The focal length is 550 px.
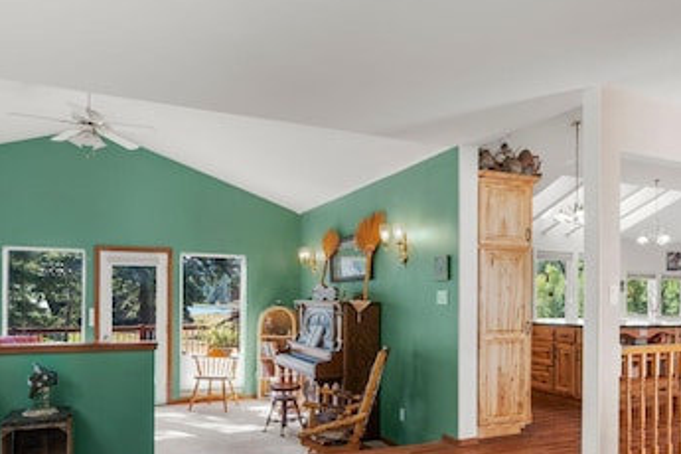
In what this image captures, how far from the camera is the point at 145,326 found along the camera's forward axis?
7.50 metres

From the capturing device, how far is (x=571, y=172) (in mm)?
6302

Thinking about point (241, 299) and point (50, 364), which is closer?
point (50, 364)

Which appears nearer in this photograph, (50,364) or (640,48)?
(640,48)

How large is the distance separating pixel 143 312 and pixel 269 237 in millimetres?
2051

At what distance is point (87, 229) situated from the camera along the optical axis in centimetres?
735

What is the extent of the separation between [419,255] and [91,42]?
3224 mm

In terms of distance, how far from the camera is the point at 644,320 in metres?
8.38

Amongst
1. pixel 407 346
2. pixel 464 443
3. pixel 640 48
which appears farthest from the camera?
pixel 407 346

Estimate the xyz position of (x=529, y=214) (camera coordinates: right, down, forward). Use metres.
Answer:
(1.77, -0.10, 5.06)

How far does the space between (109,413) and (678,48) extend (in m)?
3.93

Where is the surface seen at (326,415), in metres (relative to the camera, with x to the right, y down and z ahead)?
(-0.13, 1.80, 5.05)

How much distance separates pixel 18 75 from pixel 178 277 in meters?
4.61

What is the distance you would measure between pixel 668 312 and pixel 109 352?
9.91 meters

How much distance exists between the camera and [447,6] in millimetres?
2465

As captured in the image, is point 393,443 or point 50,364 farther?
point 393,443

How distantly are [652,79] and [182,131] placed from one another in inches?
192

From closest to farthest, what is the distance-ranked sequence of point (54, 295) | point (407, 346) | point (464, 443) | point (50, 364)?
point (50, 364) → point (464, 443) → point (407, 346) → point (54, 295)

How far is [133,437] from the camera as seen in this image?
3.59 m

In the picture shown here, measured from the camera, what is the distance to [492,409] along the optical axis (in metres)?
4.59

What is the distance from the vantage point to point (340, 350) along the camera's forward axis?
5.47 meters

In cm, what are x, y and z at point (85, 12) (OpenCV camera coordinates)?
(-111, -92, 265)

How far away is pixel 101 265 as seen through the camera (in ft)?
24.1
